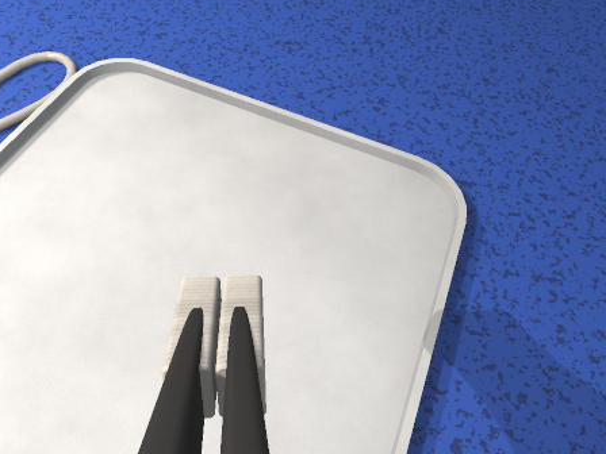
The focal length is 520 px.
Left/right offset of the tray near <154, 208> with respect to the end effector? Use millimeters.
left: 46
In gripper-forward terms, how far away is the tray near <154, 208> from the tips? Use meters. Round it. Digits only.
0.15
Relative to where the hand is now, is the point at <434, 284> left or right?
right
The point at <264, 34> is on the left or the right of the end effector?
right
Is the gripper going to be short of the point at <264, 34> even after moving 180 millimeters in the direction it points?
Yep
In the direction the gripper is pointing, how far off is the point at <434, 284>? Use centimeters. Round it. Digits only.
11
